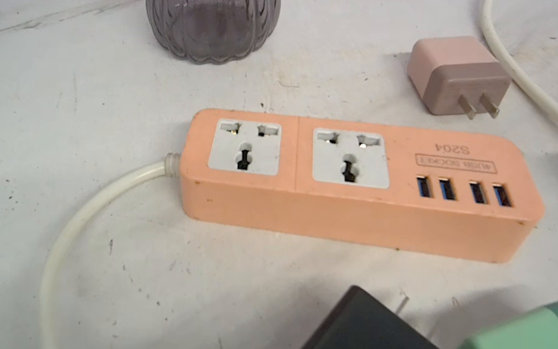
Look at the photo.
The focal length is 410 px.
How far off is the spot at pixel <263, 49> from whoever took this picture in millimetres? Digits only.
314
Depth-wise, the spot at pixel <239, 193> or the spot at pixel <306, 107>: which comes first?
spot at pixel <239, 193>
Report the depth value at the spot at pixel <354, 88>. In millimetres, please. Digits only.
290
Calculate the distance from the spot at pixel <82, 157> to the spot at pixel <354, 88>. In millimetres, please. Digits only.
183
